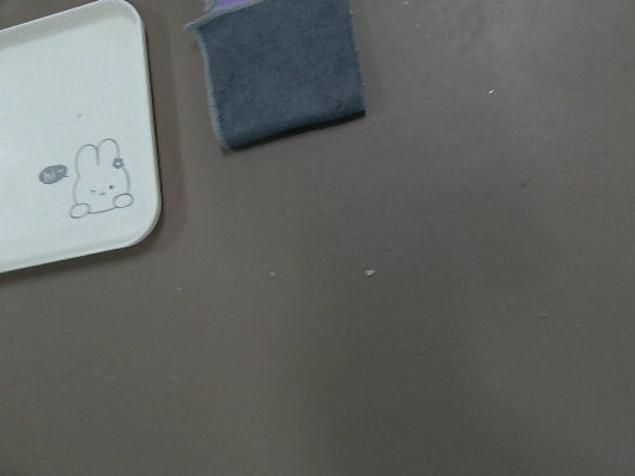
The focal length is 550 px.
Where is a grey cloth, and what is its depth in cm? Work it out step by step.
Position in the image: (278, 48)
Edge pixels: (206, 76), (353, 38)
Size in pixels = sqrt((353 - 206)^2 + (76 - 38)^2) = 152 px
True size: about 12.6 cm
Distance = focal length * true size / size in pixels = 550 * 12.6 / 152 = 45.6 cm
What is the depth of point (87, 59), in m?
0.488
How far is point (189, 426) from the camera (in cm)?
42.7
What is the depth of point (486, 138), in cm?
41.2
